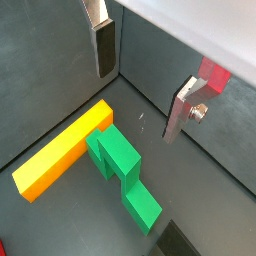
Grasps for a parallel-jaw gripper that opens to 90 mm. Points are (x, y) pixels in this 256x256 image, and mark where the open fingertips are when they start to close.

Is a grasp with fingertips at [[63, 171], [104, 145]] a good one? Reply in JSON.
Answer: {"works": false, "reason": "finger_hits_object"}

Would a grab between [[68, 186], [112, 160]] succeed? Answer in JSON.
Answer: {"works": false, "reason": "finger_hits_object"}

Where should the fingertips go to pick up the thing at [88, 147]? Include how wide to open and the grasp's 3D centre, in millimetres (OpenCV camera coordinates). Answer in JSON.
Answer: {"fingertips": [[98, 174], [137, 148]], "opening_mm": 69, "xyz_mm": [-10, 37, 244]}

